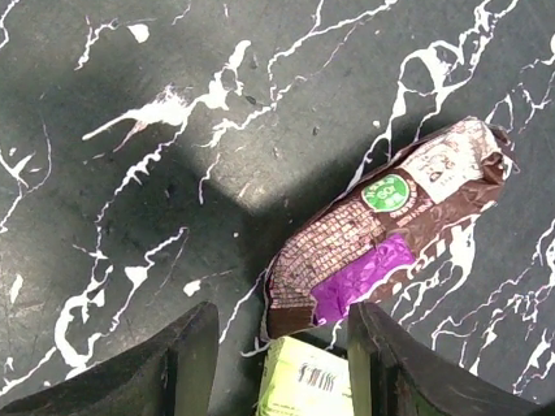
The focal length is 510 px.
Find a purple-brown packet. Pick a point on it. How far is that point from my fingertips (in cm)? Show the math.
Where the fingertips would meet: at (283, 310), depth ≈ 14.9 cm
Purple-brown packet: at (378, 235), depth ≈ 17.0 cm
Forward = object depth - fingertip depth = 17.0 - 14.9 = 2.1 cm
Right of the fingertips ≈ 3.0 cm
Down from the fingertips ≈ -2.2 cm
Total distance = sqrt(forward^2 + right^2 + down^2) = sqrt(2.1^2 + 3.0^2 + (-2.2)^2) = 4.3 cm
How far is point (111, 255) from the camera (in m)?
0.181
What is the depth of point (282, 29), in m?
0.180
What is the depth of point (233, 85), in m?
0.179
